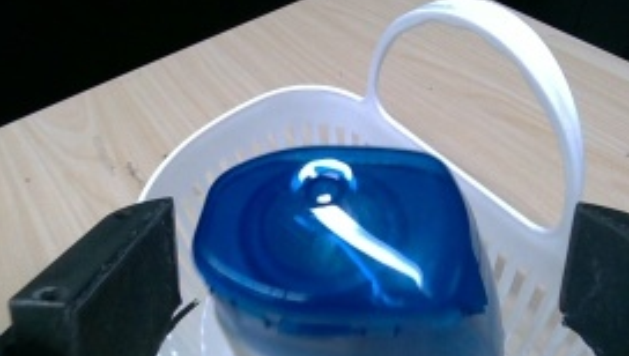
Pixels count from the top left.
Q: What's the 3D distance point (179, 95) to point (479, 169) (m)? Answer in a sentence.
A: It comes to 0.229 m.
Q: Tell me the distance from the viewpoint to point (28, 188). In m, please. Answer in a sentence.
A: Point (28, 188) sits about 0.336 m away.
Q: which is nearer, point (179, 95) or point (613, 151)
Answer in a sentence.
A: That's point (613, 151).
